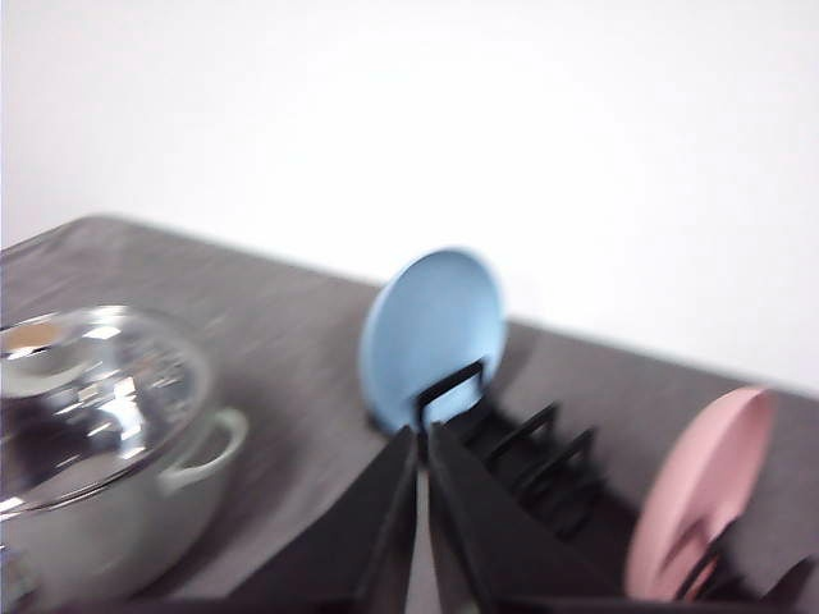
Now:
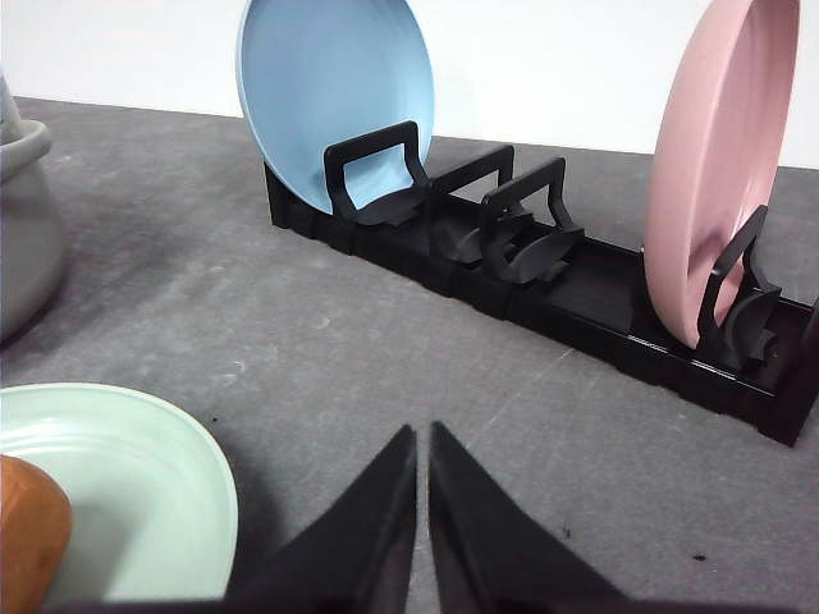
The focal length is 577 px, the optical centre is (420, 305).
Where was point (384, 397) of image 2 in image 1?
out of view
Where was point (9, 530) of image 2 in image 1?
out of view
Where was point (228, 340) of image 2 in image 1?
hidden
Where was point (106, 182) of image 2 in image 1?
[246, 358]
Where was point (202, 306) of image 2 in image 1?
hidden
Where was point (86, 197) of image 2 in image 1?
[232, 376]
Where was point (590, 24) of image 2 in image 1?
[640, 263]
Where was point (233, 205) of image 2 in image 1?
[339, 397]
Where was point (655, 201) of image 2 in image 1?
[630, 568]
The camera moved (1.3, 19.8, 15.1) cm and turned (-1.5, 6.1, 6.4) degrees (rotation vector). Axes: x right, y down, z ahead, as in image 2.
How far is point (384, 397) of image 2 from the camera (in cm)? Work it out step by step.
Match in image 1: out of view, so can't triangulate
Depth by eye ≈ 31.4 cm
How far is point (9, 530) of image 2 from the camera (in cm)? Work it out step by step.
Match in image 1: out of view, so can't triangulate
Depth by eye ≈ 19.3 cm
